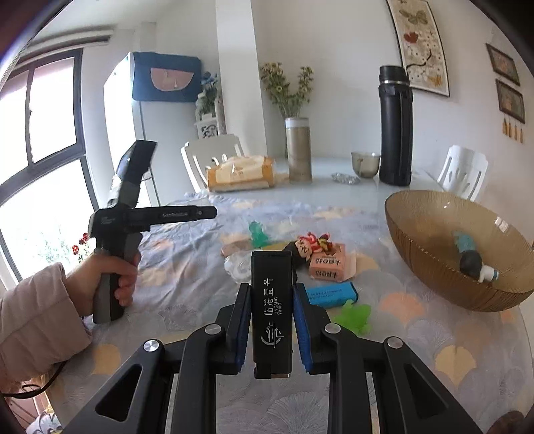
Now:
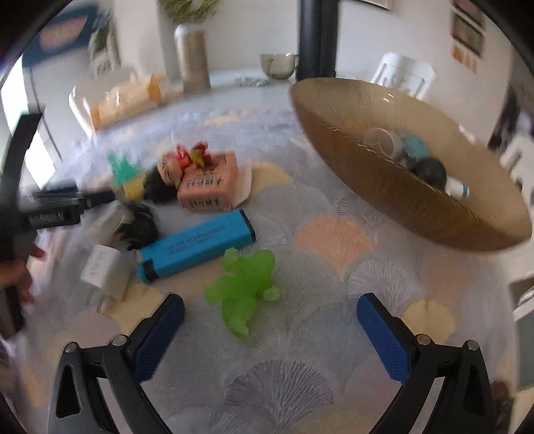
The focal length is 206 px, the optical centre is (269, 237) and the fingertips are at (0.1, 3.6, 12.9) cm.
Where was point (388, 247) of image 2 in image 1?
[435, 314]
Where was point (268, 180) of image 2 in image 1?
[365, 266]
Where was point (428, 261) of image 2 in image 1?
[461, 323]
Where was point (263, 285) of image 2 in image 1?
[363, 322]
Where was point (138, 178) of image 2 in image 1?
[275, 248]
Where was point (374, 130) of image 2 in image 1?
[437, 231]
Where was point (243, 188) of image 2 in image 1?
[350, 269]
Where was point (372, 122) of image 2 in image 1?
[436, 225]
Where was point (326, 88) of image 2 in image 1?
[406, 199]
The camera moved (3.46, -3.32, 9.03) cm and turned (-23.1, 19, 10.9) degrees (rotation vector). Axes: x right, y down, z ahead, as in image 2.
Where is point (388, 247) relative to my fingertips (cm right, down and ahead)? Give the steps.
Same point in image 1: (435, 314)
Lens distortion: too large to triangulate
Estimated depth: about 13.3 cm
Right of the camera: about 8.8 cm
Down from the camera: about 0.8 cm
From the fingertips = (right, down, depth) - fingertips = (8.8, 0.8, 13.3) - (0.1, 3.6, 12.9) = (8.7, -2.8, 0.4) cm
Between the fingers? no
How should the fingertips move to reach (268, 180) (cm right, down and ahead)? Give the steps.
Same point in image 1: (365, 266)
Lens distortion: too large to triangulate
Estimated depth: about 17.6 cm
Right of the camera = (x - centre x) * depth / focal length = (268 - 269) * 17.6 / 206 = -0.1 cm
Down from the camera = (y - centre y) * depth / focal length = (180 - 237) * 17.6 / 206 = -4.9 cm
From the fingertips = (right, down, depth) - fingertips = (-0.1, -4.9, 17.6) - (0.1, 3.6, 12.9) = (-0.2, -8.5, 4.7) cm
Between the fingers? no
